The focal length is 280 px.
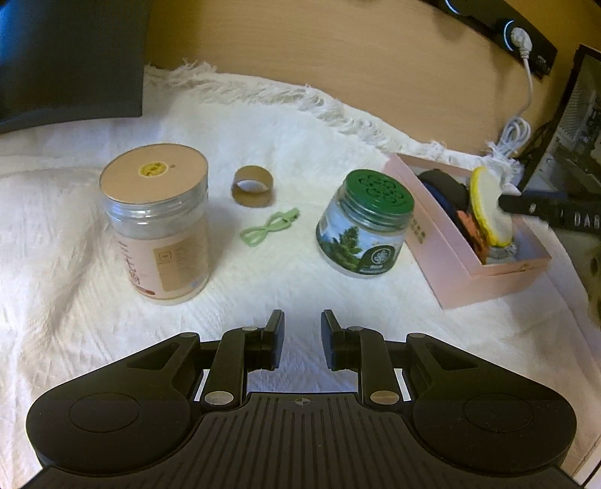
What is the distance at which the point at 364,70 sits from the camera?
356mm

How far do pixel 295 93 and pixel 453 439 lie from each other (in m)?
0.384

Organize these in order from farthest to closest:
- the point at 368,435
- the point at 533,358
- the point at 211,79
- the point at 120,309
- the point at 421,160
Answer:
the point at 421,160 > the point at 211,79 > the point at 533,358 > the point at 120,309 > the point at 368,435

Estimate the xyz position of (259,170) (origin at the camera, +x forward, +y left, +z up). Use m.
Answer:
(0.283, 0.047, 0.083)

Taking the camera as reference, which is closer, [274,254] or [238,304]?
[238,304]

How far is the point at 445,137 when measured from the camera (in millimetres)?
441

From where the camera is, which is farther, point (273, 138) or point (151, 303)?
point (273, 138)

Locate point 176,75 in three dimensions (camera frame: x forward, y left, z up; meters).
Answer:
(0.285, 0.165, 0.226)

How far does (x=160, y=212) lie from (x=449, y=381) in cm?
15.3

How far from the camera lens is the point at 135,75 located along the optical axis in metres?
0.213

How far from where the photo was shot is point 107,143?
273mm

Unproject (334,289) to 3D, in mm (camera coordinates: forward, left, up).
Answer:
(244, -26, -33)

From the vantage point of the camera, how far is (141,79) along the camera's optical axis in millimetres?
218

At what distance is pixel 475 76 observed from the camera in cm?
35.3

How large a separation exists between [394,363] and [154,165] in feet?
0.559

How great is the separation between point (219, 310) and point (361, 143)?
0.306 metres

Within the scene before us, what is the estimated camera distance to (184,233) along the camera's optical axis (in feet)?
0.539

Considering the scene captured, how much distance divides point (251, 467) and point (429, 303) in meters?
0.252

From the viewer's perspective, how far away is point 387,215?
8.55 inches

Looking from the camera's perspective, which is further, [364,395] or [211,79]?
[211,79]

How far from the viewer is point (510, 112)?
0.396 meters

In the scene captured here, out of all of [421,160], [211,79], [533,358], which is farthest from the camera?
[421,160]

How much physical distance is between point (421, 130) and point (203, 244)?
1.378 feet
